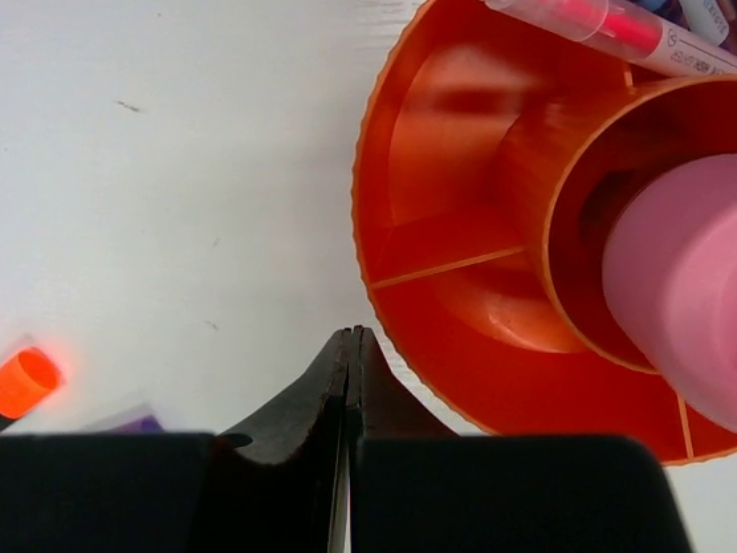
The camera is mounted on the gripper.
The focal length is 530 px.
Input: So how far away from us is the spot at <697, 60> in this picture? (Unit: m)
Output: 0.108m
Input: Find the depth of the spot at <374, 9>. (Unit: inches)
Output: 8.2in
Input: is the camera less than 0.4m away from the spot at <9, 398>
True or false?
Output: true
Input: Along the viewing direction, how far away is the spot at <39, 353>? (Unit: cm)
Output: 27.2cm
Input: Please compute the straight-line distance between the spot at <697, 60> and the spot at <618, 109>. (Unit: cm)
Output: 2.5cm
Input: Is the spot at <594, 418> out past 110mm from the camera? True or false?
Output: true
